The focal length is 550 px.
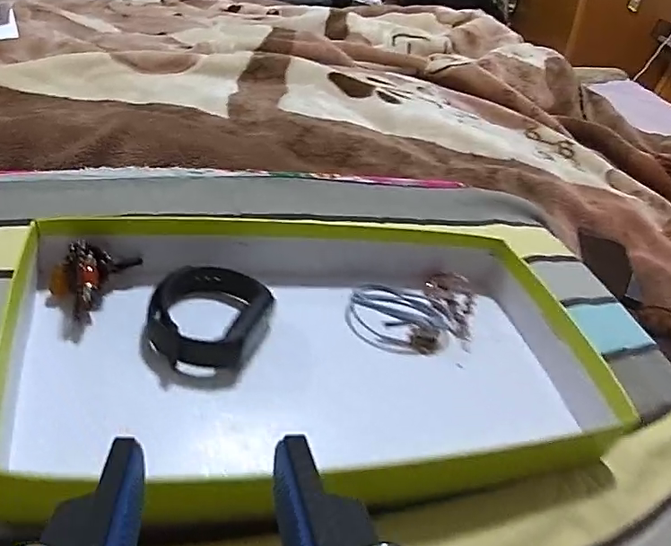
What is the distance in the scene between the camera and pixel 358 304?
29.9cm

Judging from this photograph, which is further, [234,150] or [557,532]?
[234,150]

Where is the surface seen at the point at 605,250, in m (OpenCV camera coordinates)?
(0.365, -0.035, 0.678)

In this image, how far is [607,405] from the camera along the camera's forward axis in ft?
0.834

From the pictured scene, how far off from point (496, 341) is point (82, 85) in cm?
62.5

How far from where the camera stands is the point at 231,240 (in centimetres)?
28.5

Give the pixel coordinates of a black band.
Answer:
(210,323)

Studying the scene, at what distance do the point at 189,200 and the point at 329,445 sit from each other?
197 millimetres

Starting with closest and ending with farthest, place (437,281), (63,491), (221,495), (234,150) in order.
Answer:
(63,491), (221,495), (437,281), (234,150)

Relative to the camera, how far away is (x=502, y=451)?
199 millimetres

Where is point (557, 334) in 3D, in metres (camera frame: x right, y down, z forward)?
(0.129, 0.032, 0.298)

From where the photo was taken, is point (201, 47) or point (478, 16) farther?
point (478, 16)

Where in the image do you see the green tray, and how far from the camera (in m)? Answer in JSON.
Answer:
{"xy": [564, 314], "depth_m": 0.295}

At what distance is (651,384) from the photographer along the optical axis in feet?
1.039

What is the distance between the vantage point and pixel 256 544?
0.172 m

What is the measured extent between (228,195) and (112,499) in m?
0.293

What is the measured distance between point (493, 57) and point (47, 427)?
1295mm

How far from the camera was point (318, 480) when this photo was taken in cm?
10.1

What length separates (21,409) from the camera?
187mm
